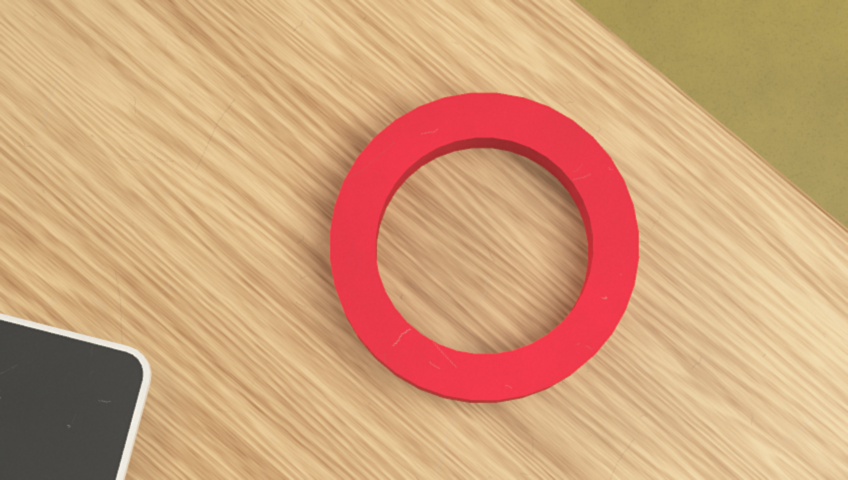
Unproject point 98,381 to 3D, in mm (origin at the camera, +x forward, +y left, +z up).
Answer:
(797, 115, -50)

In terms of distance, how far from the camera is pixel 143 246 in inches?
31.94

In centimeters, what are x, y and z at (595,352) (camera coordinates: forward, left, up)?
(78.4, -5.9, -3.9)

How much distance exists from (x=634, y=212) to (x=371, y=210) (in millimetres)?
92

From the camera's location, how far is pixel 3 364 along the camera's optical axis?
798 mm

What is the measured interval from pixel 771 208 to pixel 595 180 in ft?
0.23

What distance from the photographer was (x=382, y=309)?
0.79 m

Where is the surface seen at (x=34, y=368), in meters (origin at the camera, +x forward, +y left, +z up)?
(0.798, 0.137, -0.045)

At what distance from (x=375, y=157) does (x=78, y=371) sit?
5.09 inches

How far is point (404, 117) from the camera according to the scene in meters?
0.79

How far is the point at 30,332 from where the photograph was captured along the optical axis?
79.9cm

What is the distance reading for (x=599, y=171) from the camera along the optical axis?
2.595ft

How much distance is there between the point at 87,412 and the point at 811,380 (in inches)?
10.12

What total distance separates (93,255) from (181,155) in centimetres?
4.8

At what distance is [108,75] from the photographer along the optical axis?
2.685ft

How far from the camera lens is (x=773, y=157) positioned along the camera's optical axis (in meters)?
1.69

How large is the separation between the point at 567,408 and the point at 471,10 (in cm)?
14.8

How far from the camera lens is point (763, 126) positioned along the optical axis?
1.70 m
